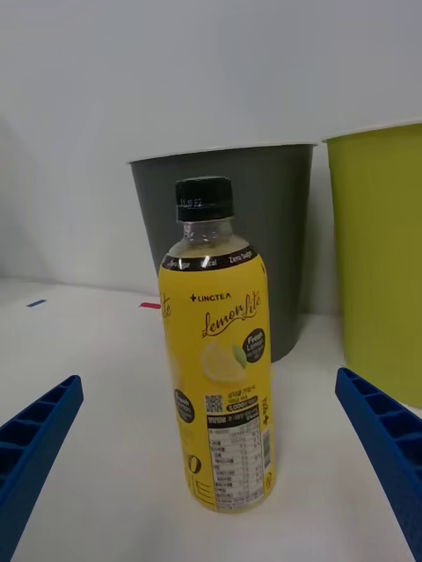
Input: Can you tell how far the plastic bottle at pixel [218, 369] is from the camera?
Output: Looks like 18.3 centimetres.
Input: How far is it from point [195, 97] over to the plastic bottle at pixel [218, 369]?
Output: Straight line: 41.4 centimetres.
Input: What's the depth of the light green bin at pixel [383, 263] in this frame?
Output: Depth: 27.6 centimetres.
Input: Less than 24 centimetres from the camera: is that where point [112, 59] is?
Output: no
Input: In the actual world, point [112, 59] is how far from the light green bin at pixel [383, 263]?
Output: Somewhere around 48.2 centimetres.
